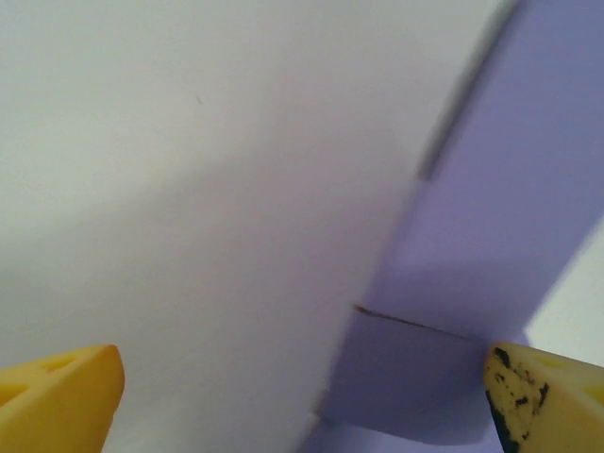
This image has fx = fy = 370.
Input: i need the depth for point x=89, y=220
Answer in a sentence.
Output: The range from the camera to point x=89, y=220 is 0.142 meters.
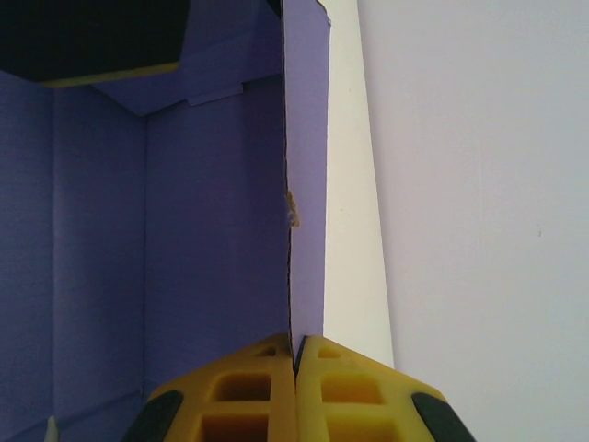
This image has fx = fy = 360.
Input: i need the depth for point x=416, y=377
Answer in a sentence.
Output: The range from the camera to point x=416, y=377 is 0.515 meters.
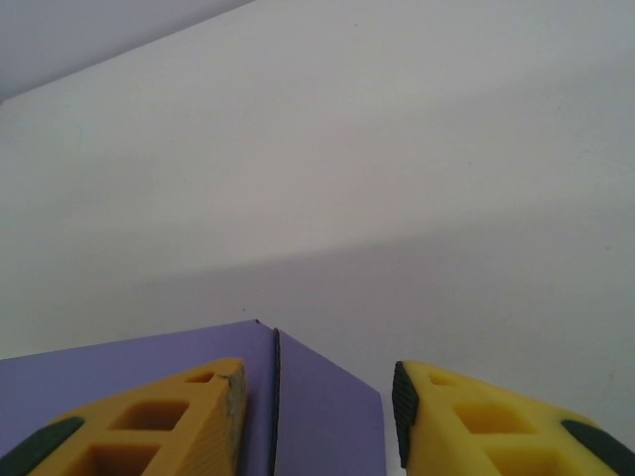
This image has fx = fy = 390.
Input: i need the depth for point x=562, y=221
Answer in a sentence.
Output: The range from the camera to point x=562, y=221 is 0.188 meters.
